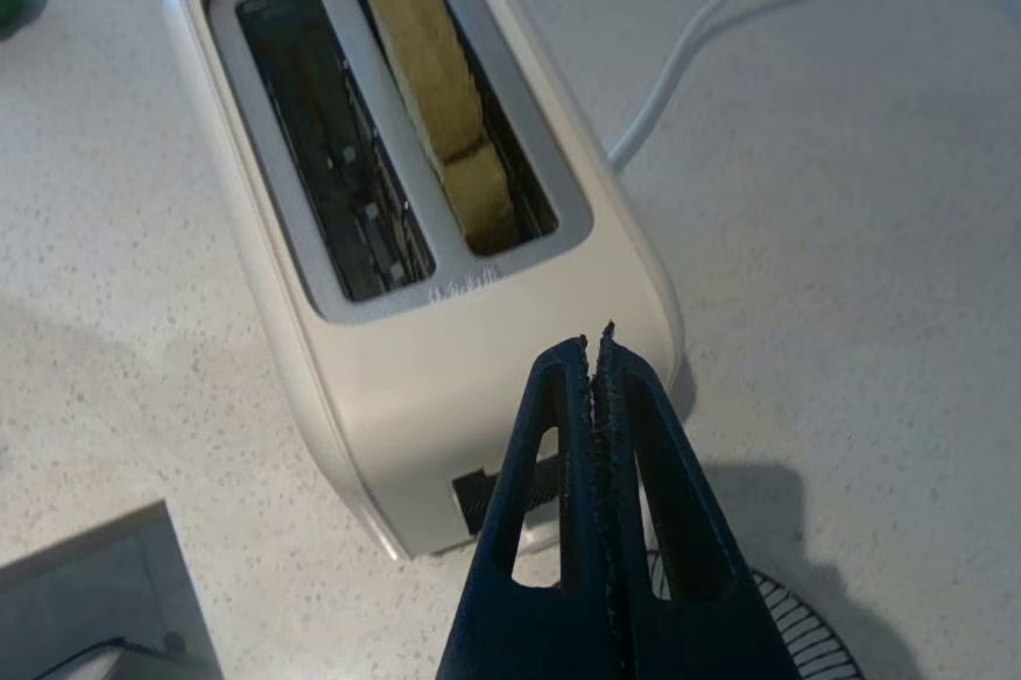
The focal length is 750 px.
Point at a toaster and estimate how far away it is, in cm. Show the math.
Pixel: (420, 369)
Endpoints: (252, 286), (606, 164)
Apparent size = sqrt((606 - 252)^2 + (286 - 164)^2) = 374 px
Physical size: about 12.0 cm
Distance from the camera = focal length * physical size / apparent size = 750 * 12.0 / 374 = 24.1 cm
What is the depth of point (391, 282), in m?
0.237
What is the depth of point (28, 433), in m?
0.378
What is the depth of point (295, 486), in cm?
37.6
